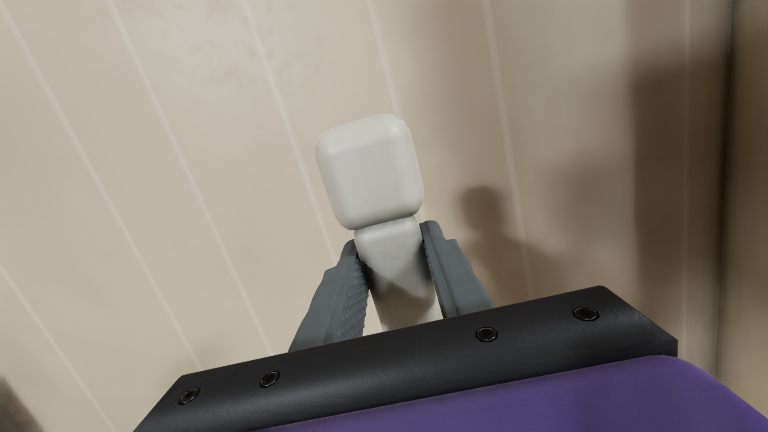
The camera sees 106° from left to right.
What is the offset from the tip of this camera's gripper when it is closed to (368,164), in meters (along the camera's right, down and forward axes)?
(-0.014, -0.044, -0.047)

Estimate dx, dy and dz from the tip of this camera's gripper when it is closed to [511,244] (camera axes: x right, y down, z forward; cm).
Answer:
(16.7, 1.9, 21.5)

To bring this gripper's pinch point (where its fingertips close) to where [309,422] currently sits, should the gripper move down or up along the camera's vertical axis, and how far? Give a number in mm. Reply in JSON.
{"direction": "down", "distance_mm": 19}

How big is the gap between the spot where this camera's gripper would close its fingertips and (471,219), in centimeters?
23.4

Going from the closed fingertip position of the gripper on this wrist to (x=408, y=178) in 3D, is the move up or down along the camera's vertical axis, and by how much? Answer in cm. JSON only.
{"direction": "up", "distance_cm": 3.8}

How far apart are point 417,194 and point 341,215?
39 mm

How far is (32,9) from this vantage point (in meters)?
0.332

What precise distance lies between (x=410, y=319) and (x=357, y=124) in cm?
10.6

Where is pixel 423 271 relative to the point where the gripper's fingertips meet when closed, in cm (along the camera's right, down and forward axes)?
(1.4, 1.0, -2.9)

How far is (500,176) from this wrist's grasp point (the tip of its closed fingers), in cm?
24.7

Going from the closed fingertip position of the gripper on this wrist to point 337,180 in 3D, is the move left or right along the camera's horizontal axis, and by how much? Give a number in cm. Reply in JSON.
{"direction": "left", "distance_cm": 2.9}

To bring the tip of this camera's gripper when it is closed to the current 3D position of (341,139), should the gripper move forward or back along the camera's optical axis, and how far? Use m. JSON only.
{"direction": "back", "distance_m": 0.049}

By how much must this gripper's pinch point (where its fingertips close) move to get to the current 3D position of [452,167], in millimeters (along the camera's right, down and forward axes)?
(80, -81, 187)

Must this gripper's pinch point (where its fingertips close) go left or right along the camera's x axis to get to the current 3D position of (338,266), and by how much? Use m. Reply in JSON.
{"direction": "left", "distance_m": 0.029}

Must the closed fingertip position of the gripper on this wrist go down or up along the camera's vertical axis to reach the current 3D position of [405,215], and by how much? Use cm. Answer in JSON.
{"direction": "up", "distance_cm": 2.0}

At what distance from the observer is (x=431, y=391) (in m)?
0.055

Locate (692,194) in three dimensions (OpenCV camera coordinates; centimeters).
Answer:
(39.4, -2.7, 37.5)

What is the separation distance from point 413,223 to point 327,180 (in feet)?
0.158

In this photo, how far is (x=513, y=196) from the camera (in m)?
0.381

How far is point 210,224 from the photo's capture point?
15.78 inches
